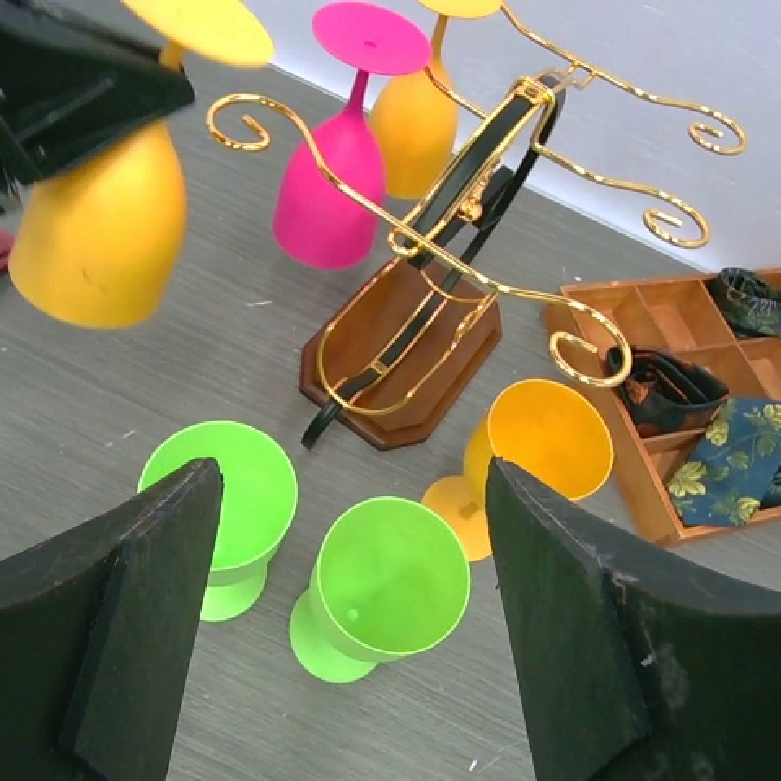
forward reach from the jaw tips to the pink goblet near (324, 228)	316 mm
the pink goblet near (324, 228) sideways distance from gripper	25 mm left
